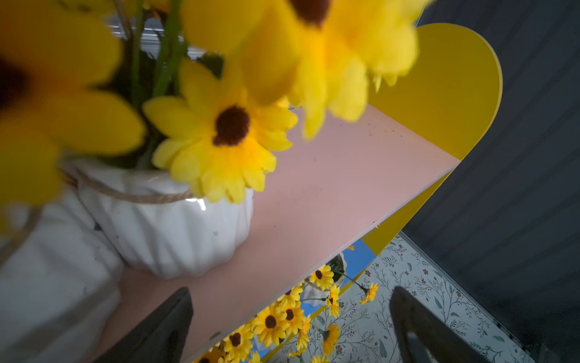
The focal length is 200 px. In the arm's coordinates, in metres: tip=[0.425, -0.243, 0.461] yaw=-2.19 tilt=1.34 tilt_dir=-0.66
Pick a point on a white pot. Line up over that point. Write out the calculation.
White pot: at (61, 274)
Spot straight below the gripper: (279, 322)
Offset right in the image: about -0.098 m
Offset up in the image: about 0.001 m
Image right, in the arm's axes = (cos(yaw), sin(yaw)) = (cos(-2.19), sin(-2.19)) = (-0.580, -0.814)
Image up, in the arm's axes = (-sin(yaw), cos(yaw)) = (0.814, -0.580)
Move = offset right * image right + offset up * image up = -0.098 * (-0.580, -0.814) + 0.001 * (0.814, -0.580) = (0.058, 0.079) m
New position = tip + move = (0.425, -0.243) + (0.058, 0.079) = (0.483, -0.164) m
Length of the move = sqrt(0.058^2 + 0.079^2) = 0.098 m
Lined up to begin with (within 0.02 m)? 0.098 >= 0.02, so no
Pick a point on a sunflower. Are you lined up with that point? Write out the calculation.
Sunflower: at (204, 131)
Spot straight below the gripper: (279, 322)
Offset right in the image: about -0.047 m
Offset up in the image: about 0.040 m
Image right, in the arm's axes = (cos(yaw), sin(yaw)) = (cos(-2.19), sin(-2.19)) = (-0.580, -0.814)
Image up, in the arm's axes = (-sin(yaw), cos(yaw)) = (0.814, -0.580)
Move = offset right * image right + offset up * image up = -0.047 * (-0.580, -0.814) + 0.040 * (0.814, -0.580) = (0.060, 0.015) m
New position = tip + move = (0.425, -0.243) + (0.060, 0.015) = (0.485, -0.228) m
Length of the move = sqrt(0.060^2 + 0.015^2) = 0.062 m
Lined up (within 0.02 m)? 0.062 >= 0.02, so no
